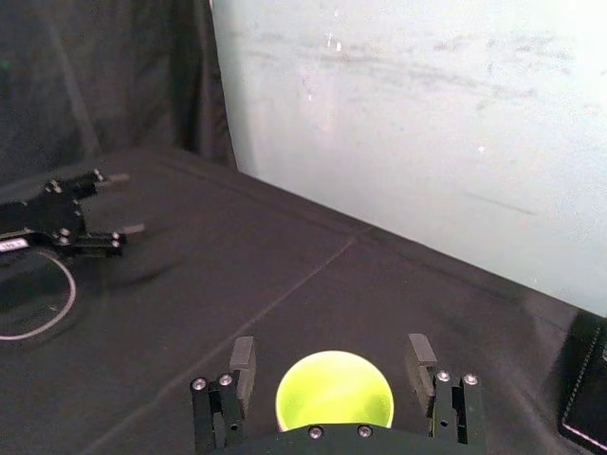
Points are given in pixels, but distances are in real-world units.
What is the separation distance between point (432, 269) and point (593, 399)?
0.207 meters

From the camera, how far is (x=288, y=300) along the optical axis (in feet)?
1.317

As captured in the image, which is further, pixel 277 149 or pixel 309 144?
pixel 277 149

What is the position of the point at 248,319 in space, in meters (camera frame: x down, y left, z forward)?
(0.088, 0.060, 0.380)

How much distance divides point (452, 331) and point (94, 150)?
29.36 inches

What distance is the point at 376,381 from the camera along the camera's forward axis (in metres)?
0.230

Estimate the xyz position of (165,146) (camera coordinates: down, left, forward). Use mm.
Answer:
(-189, 307, 807)

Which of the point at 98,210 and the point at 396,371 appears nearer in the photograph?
the point at 396,371

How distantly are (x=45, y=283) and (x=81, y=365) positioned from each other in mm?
150

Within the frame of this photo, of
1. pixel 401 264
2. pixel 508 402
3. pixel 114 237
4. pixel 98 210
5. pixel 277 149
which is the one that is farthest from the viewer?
pixel 277 149

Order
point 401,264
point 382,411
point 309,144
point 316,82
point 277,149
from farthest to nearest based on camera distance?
point 277,149 > point 309,144 > point 316,82 > point 401,264 > point 382,411

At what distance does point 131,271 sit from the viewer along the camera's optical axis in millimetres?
450

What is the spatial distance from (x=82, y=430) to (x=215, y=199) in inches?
14.70

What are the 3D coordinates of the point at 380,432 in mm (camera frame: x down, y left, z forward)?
(62, -23, 116)

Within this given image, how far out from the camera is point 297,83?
0.861 m

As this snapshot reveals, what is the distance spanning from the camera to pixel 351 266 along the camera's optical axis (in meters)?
0.445

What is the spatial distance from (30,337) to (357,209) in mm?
682

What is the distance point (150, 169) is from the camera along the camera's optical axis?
705 mm

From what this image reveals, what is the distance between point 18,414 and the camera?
300 millimetres

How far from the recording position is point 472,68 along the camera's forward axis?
0.589m

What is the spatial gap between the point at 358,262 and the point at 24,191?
59.3 cm

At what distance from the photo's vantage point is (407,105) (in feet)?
2.276
